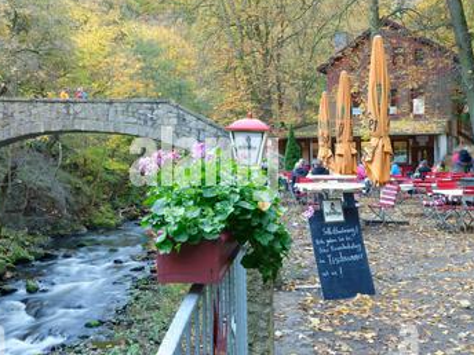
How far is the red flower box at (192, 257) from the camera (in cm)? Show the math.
Opposite edges: (156, 273), (238, 250)
Actual size ≈ 32.6 cm
Size in the image = √((238 − 156)² + (273 − 250)²) = 85 px
Focal length ≈ 580 px
Depth = focal length × actual size ÷ size in the image = 580 × 32.6 ÷ 85 = 222.4 cm
